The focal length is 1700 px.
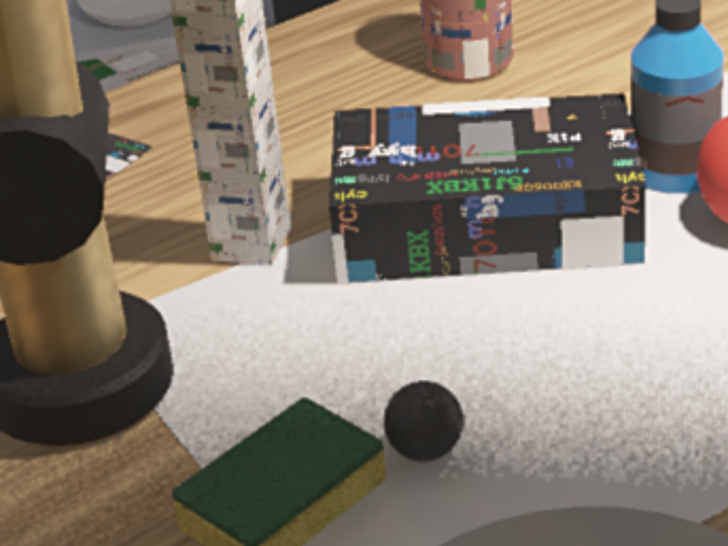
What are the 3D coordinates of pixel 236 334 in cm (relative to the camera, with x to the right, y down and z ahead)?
(-7.4, 3.6, 102.2)

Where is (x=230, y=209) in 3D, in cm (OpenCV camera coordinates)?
(-8.1, -3.9, 105.6)

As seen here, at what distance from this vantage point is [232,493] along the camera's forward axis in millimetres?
871

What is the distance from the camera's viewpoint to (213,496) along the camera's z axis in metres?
0.871

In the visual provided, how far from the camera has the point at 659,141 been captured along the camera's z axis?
108.1cm

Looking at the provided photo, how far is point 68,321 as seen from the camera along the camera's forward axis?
930mm

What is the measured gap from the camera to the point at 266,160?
3.429 ft

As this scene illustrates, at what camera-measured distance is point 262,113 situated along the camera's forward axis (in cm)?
103.0

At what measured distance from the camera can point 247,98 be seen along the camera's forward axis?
1.004 metres

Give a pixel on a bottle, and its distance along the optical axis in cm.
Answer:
(676,92), 105.5 cm

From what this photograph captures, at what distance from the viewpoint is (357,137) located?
42.46 inches

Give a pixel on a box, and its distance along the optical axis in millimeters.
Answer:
(484, 188), 1019 millimeters

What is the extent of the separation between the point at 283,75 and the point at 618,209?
1.152ft

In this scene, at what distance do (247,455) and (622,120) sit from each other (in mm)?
342
